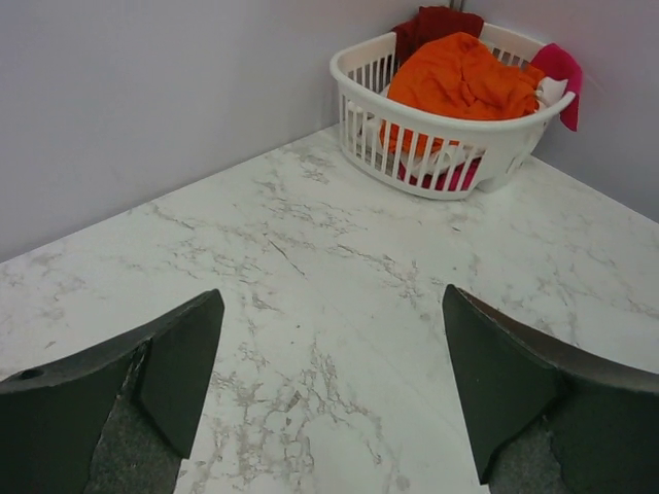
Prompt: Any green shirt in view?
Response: No

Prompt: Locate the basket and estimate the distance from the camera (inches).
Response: (x=432, y=165), 23.6 inches

